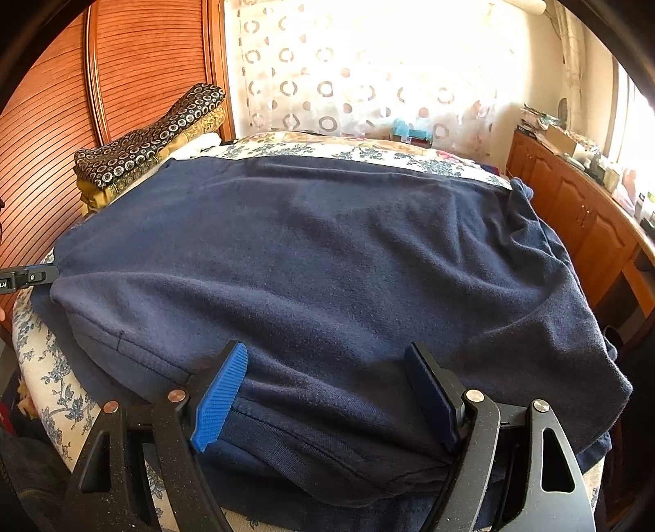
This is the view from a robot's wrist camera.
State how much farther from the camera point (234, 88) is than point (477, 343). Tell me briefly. by 62.0in
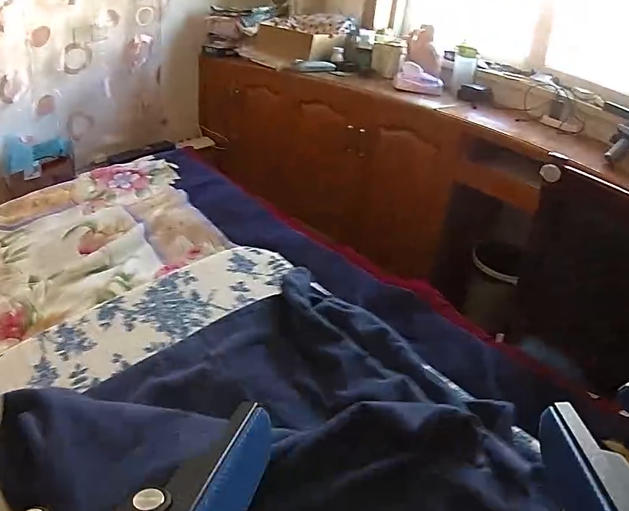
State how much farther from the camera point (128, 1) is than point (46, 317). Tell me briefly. by 35.5in
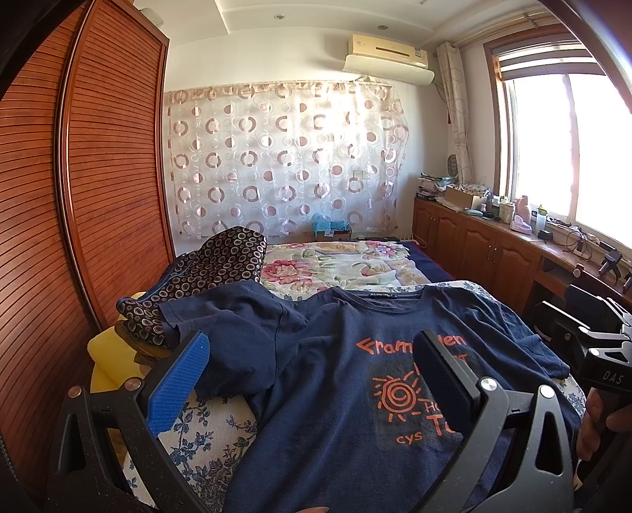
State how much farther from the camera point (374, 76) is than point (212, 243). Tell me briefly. by 49.4in
